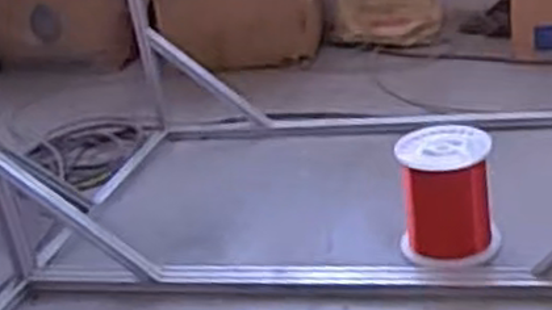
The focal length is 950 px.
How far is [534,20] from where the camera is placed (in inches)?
109.75

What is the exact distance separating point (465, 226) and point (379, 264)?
8.84 inches

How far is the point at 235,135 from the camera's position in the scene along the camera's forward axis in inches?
105.70

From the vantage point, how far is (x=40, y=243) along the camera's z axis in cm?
213.6

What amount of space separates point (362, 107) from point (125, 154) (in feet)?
2.260

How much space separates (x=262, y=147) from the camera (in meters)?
2.586

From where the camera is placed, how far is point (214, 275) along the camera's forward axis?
2.009m

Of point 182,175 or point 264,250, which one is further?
point 182,175

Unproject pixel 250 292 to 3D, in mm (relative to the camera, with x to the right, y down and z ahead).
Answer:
(-51, 277, 1894)

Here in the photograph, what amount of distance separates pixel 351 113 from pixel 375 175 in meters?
0.367

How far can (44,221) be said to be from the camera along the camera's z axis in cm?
215.4

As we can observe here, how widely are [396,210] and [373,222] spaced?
7.1 centimetres

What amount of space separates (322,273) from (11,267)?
0.687 meters

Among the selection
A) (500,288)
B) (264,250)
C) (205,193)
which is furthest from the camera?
(205,193)

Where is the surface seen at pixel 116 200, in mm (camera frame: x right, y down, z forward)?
(-388, 113, 2339)

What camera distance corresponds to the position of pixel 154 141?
2718 millimetres

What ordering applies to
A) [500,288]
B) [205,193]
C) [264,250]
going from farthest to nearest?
[205,193] → [264,250] → [500,288]

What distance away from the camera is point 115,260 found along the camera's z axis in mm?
2051

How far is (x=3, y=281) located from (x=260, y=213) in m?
0.600

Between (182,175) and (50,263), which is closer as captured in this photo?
(50,263)

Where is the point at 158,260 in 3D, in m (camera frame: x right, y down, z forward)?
(-0.254, 0.231, 2.062)

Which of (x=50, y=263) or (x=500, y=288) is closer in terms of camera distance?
(x=500, y=288)

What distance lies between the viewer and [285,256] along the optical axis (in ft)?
6.888
